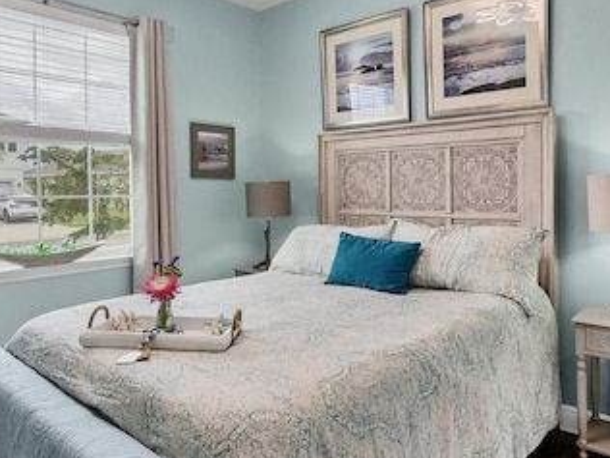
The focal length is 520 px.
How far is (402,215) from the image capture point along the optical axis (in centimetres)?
331

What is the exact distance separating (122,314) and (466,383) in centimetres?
129

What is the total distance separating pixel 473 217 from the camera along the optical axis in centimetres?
297

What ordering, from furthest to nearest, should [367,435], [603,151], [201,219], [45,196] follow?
[201,219] > [45,196] > [603,151] > [367,435]

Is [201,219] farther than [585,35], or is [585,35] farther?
[201,219]

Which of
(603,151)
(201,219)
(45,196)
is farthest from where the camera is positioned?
(201,219)

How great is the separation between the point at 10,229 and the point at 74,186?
1.45 feet

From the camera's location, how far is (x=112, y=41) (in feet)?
10.9

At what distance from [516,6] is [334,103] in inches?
54.5

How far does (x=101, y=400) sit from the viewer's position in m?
1.55

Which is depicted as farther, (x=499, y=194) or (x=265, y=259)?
(x=265, y=259)

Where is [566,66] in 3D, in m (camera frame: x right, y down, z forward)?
(1.37, -0.85, 2.65)

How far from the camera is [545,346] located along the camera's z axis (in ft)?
8.19

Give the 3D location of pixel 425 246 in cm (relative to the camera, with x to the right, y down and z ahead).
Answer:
(63, 8, 271)

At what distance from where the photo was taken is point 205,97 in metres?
3.87

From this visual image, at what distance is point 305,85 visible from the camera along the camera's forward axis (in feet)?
12.9

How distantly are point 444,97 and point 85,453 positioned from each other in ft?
8.65

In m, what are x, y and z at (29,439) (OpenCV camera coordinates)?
(-0.79, 0.59, 1.55)

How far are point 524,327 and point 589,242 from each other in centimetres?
68

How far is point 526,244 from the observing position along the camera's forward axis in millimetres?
2528

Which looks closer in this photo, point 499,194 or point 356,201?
point 499,194

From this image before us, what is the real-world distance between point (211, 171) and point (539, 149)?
230cm

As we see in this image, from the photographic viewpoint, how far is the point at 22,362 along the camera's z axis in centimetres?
197
